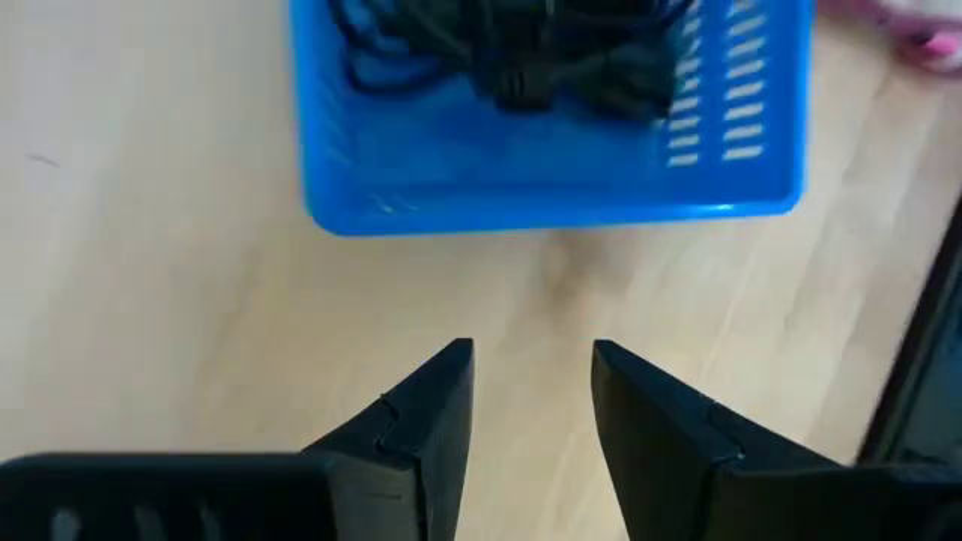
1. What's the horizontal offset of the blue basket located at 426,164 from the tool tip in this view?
Left: 3.2 centimeters
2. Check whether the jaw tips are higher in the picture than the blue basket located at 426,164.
No
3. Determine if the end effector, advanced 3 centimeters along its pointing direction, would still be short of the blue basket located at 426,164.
Yes
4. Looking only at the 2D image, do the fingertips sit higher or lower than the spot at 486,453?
Higher
